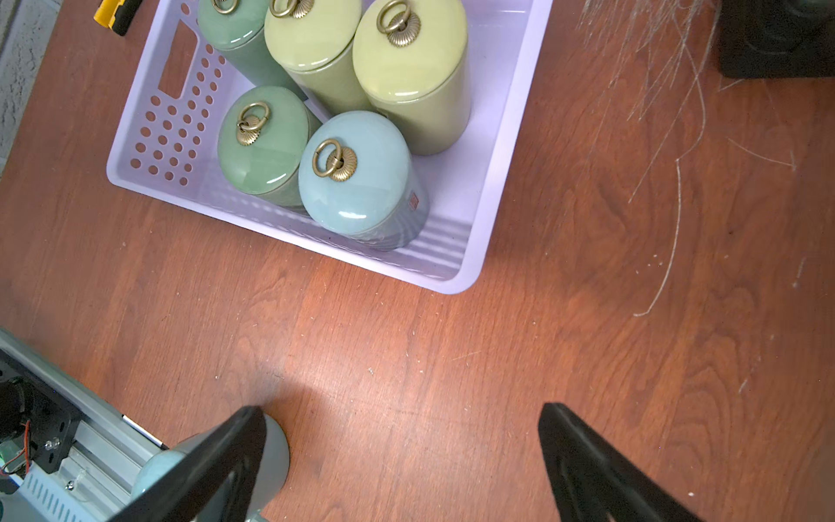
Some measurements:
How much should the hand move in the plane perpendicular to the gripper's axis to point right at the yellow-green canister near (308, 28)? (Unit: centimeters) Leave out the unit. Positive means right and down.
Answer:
[-6.9, -13.0]
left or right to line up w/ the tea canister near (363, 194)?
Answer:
left
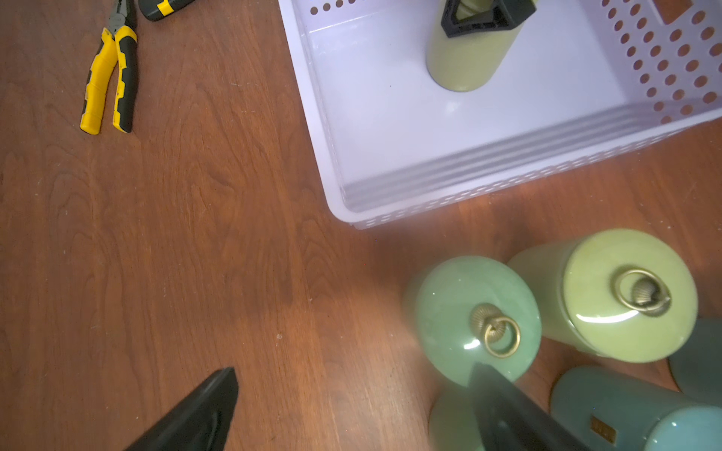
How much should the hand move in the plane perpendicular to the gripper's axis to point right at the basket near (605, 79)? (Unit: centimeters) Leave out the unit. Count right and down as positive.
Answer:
[27.0, -10.3]
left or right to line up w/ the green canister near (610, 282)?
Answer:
right
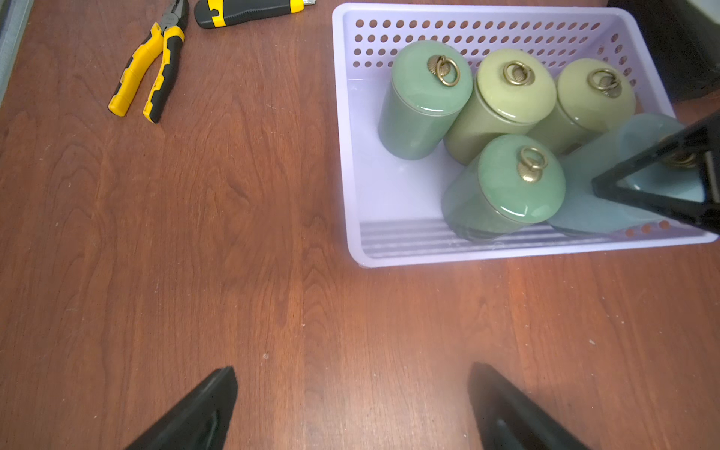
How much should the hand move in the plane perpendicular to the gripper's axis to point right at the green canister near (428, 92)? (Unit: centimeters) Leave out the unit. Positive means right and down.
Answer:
[6.8, -9.0]
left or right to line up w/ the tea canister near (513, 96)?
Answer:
right
